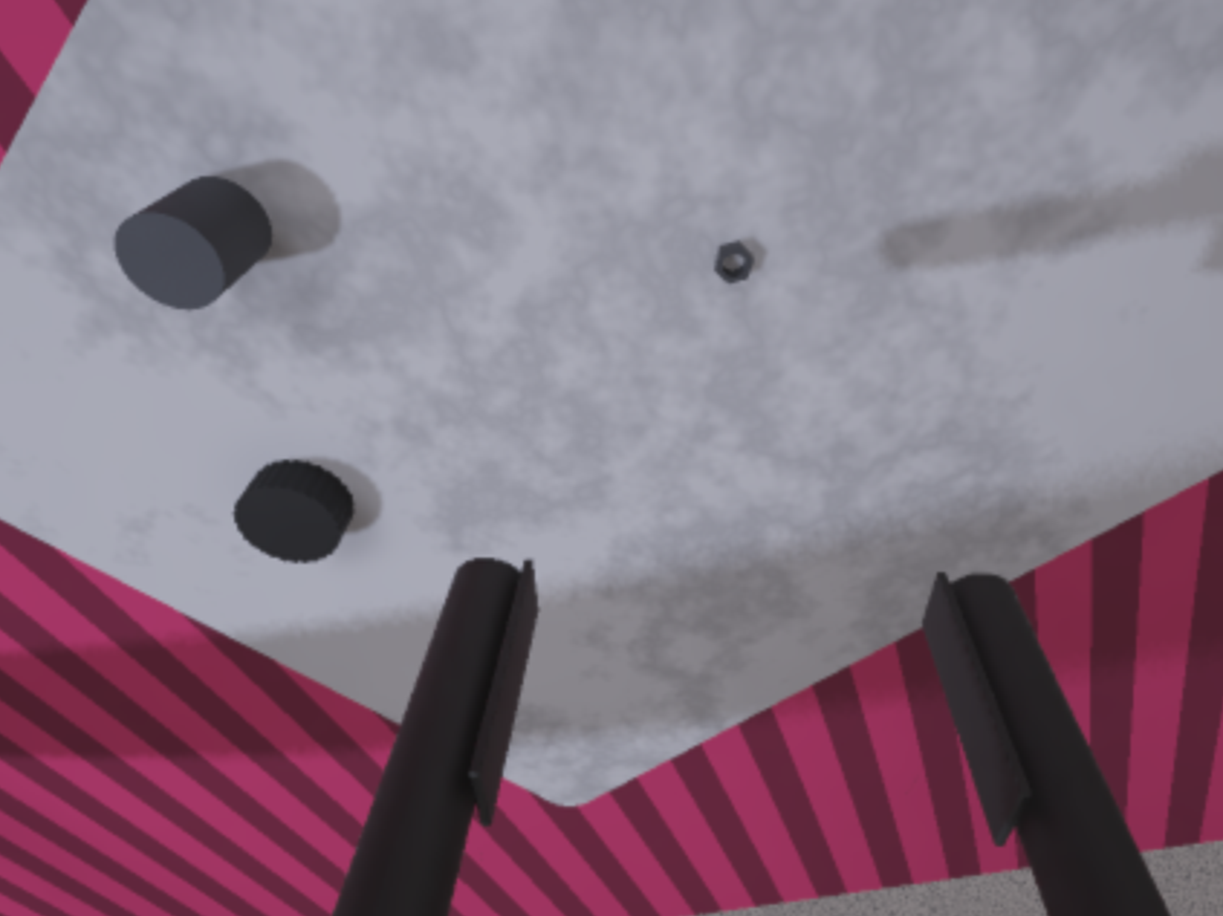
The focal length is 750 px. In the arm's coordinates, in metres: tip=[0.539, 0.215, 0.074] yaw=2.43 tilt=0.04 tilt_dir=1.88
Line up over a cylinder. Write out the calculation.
Cylinder: at (195, 241)
Going straight down, the gripper lands at: (702, 296)
Gap right in the picture ≈ -0.122 m
Gap up in the picture ≈ 0.025 m
Picture right, in the arm's axes = (cos(yaw), sin(yaw)) = (cos(2.43), sin(2.43)) = (-0.757, 0.653)
Picture up, in the arm's axes = (-sin(yaw), cos(yaw)) = (-0.653, -0.757)
Move = gap right × picture right + gap up × picture up = -0.122 × (-0.757, 0.653) + 0.025 × (-0.653, -0.757) = (0.076, -0.099) m
Goal = tip + move = (0.539, 0.215) + (0.076, -0.099) = (0.615, 0.116) m
Distance to move = √(0.076² + (-0.099)²) = 0.125 m
Lined up to begin with (within 0.02 m)? 0.125 ≥ 0.02, so no
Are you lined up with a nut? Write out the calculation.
Nut: at (732, 273)
Going straight down, the gripper lands at: (702, 296)
Gap right in the picture ≈ 0.008 m
Gap up in the picture ≈ 0.009 m
Picture right, in the arm's axes = (cos(yaw), sin(yaw)) = (cos(2.43), sin(2.43)) = (-0.757, 0.653)
Picture up, in the arm's axes = (-sin(yaw), cos(yaw)) = (-0.653, -0.757)
Move = gap right × picture right + gap up × picture up = 0.008 × (-0.757, 0.653) + 0.009 × (-0.653, -0.757) = (-0.012, -0.002) m
Goal = tip + move = (0.539, 0.215) + (-0.012, -0.002) = (0.527, 0.213) m
Distance to move = √((-0.012)² + (-0.002)²) = 0.012 m
Lined up (within 0.02 m)? 0.012 < 0.02, so yes
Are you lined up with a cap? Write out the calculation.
Cap: at (293, 512)
Going straight down, the gripper lands at: (702, 296)
Gap right in the picture ≈ -0.131 m
Gap up in the picture ≈ -0.072 m
Picture right, in the arm's axes = (cos(yaw), sin(yaw)) = (cos(2.43), sin(2.43)) = (-0.757, 0.653)
Picture up, in the arm's axes = (-sin(yaw), cos(yaw)) = (-0.653, -0.757)
Move = gap right × picture right + gap up × picture up = -0.131 × (-0.757, 0.653) + (-0.072) × (-0.653, -0.757) = (0.146, -0.031) m
Goal = tip + move = (0.539, 0.215) + (0.146, -0.031) = (0.685, 0.184) m
Distance to move = √(0.146² + (-0.031)²) = 0.149 m
Lined up (within 0.02 m)? 0.149 ≥ 0.02, so no
